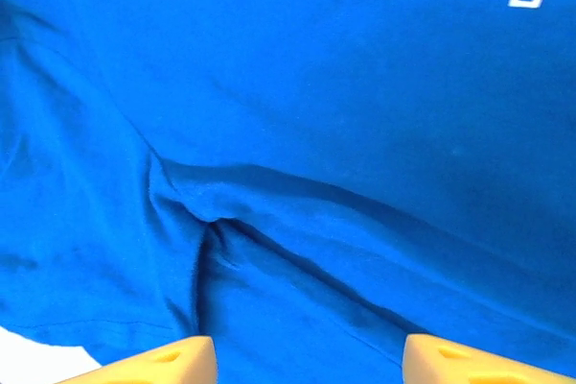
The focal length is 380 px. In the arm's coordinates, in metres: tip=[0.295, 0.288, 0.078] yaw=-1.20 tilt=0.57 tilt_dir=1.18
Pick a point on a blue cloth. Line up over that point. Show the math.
Blue cloth: at (305, 174)
Going straight down, the gripper lands at: (373, 291)
Error right in the image ≈ -0.027 m
Error up in the image ≈ 0.046 m
Image right, in the arm's axes = (cos(yaw), sin(yaw)) = (cos(-1.20), sin(-1.20)) = (0.362, -0.932)
Image up, in the arm's axes = (-sin(yaw), cos(yaw)) = (0.932, 0.362)
Move = error right × image right + error up × image up = -0.027 × (0.362, -0.932) + 0.046 × (0.932, 0.362) = (0.033, 0.042) m
New position = tip + move = (0.295, 0.288) + (0.033, 0.042) = (0.328, 0.330) m
Length of the move = √(0.033² + 0.042²) = 0.053 m
Already lined up (within 0.02 m)? 0.053 ≥ 0.02, so no
